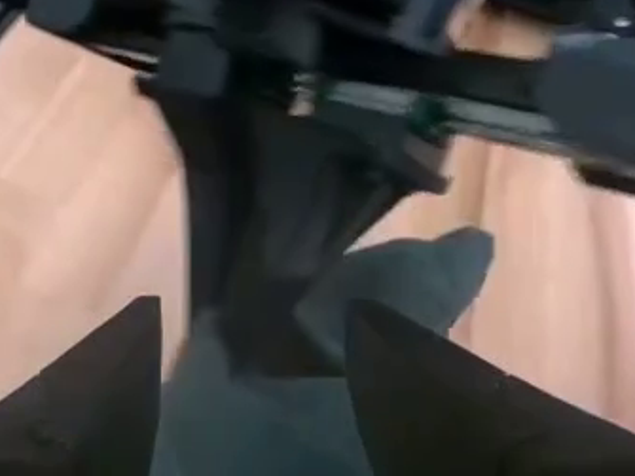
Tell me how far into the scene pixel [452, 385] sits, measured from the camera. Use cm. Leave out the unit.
7.8

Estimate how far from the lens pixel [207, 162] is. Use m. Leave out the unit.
0.153

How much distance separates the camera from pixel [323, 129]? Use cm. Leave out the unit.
14.4

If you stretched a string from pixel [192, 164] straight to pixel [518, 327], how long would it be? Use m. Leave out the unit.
0.256

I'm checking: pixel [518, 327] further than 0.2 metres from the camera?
Yes

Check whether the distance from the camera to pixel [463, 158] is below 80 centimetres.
Yes

